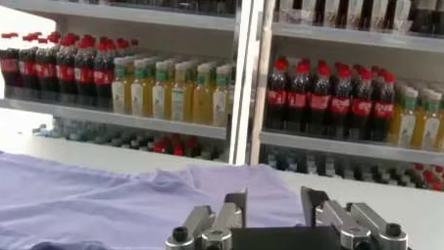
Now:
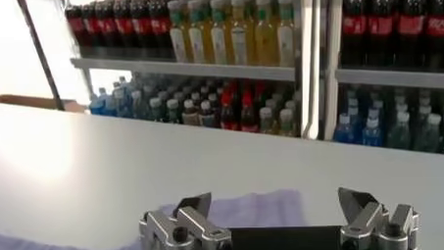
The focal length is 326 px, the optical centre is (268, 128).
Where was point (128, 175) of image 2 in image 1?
[92, 178]
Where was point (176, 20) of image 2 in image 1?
[121, 74]
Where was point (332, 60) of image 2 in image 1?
[257, 125]
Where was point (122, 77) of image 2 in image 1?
[42, 125]
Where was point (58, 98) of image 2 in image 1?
out of view
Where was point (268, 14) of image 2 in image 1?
[206, 80]
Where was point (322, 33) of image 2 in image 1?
[251, 104]
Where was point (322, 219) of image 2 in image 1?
[258, 208]
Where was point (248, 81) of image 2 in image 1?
[180, 137]
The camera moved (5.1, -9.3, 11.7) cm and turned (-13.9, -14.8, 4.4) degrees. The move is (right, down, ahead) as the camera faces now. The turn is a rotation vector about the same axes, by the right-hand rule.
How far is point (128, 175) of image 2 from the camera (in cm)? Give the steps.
In image 1: (92, 178)
Lens distortion: small
Corrected for the turn = (92, 178) rotated by (13.9, 14.8, -4.4) degrees = (192, 106)
Shift in y = 106 - 175 = -69 px
Pixels from centre = 106 - 128 = -22 px
Depth = (focal length * move down - pixels from centre * move ahead) / shift = (326 * (-9.3) - (-22) * 11.7) / (-69) = (-3031.8 - (-257.4)) / (-69) = -2774.4 / (-69) = 40.2 cm
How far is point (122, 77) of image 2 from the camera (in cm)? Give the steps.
In image 1: (42, 125)
Lens distortion: small
Corrected for the turn = (42, 125) rotated by (13.9, 14.8, -4.4) degrees = (144, 62)
Shift in x = 144 - 122 = 22 px
Pixels from centre = 144 - 268 = -124 px
Depth = (focal length * move right - pixels from centre * move ahead) / shift = (326 * 5.1 - (-124) * 11.7) / 22 = (1662.6 - (-1450.8)) / 22 = 3113.4 / 22 = 141.5 cm
